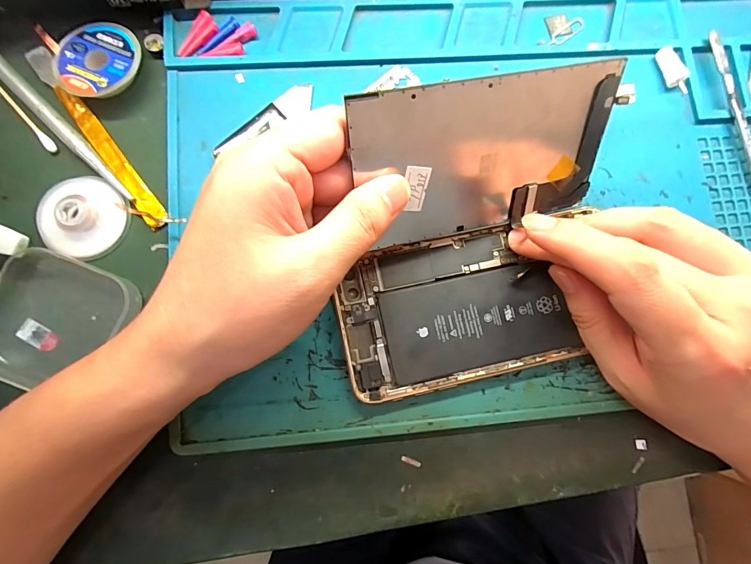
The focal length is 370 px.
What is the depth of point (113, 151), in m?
0.197
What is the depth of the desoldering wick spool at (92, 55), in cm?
19.9
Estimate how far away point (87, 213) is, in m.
0.183
